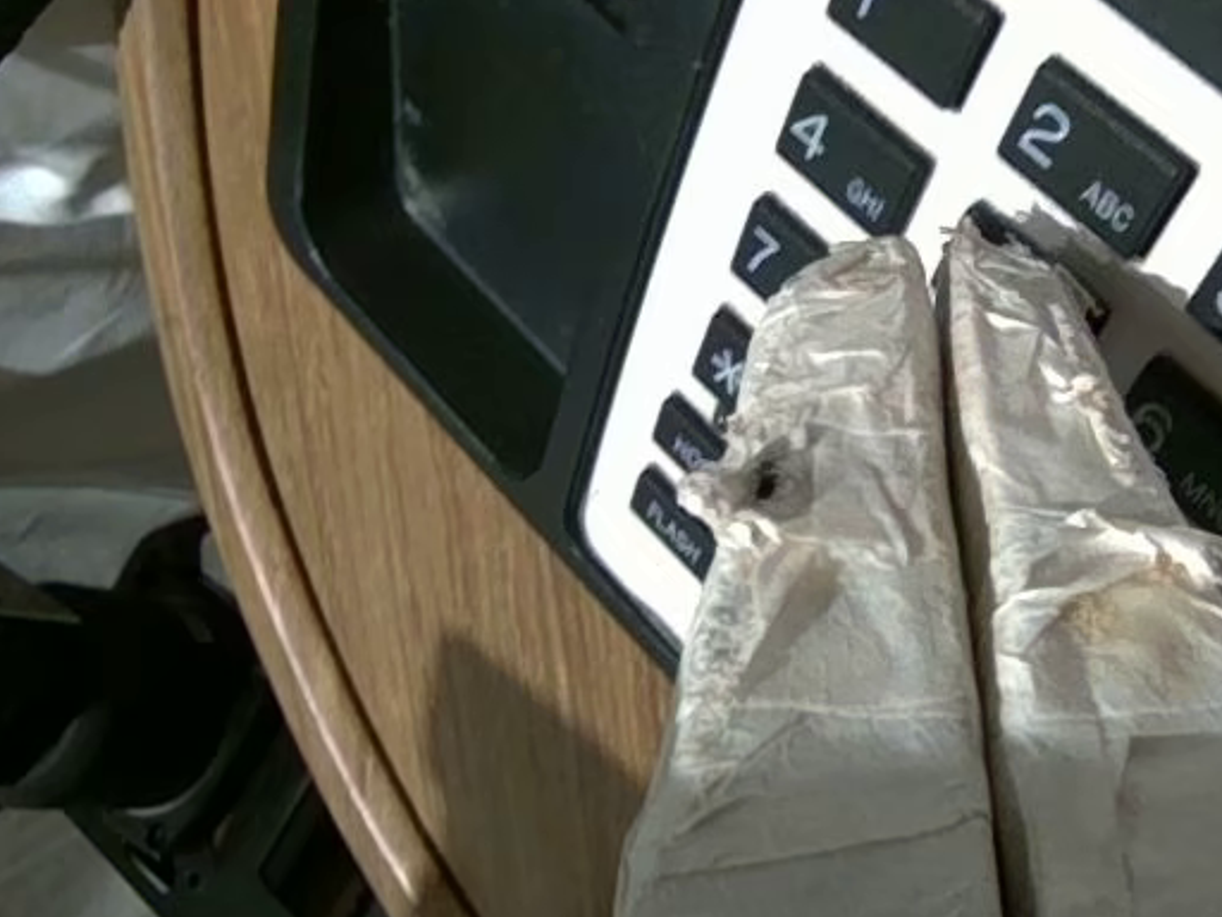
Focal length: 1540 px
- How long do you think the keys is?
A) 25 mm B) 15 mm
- B)
